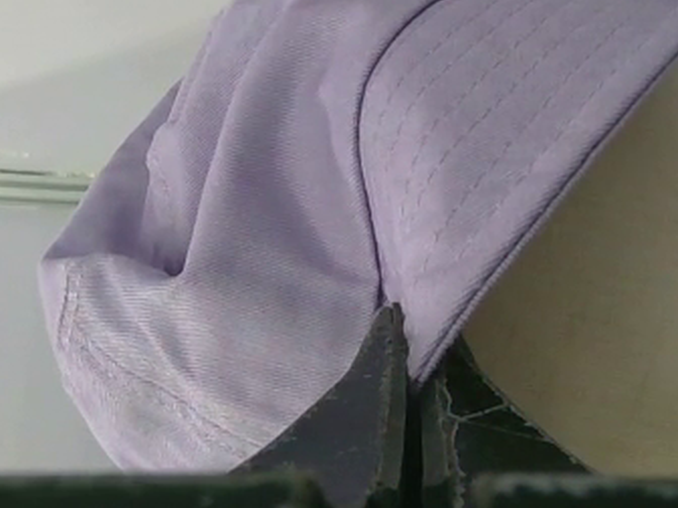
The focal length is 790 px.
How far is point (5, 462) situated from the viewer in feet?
2.910

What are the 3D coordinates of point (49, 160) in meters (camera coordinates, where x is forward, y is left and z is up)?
(0.952, 0.333, 0.109)

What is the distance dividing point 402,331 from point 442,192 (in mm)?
24

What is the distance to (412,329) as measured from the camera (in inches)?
4.94

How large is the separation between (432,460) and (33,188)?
97.7 cm

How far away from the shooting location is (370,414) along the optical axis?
9.4 cm

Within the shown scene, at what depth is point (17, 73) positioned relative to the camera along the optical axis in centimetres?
77.7

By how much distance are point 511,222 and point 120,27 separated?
66.2cm

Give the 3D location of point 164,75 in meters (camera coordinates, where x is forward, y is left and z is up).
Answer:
(0.779, 0.166, 0.172)

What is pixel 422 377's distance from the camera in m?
0.107

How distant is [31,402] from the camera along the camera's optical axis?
2.996ft

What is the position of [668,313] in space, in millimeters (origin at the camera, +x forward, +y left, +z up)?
(161, -70, -13)

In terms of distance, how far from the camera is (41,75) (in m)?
0.779

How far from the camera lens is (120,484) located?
3.6cm

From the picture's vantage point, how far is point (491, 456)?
0.262ft

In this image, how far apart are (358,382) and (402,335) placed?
22 mm
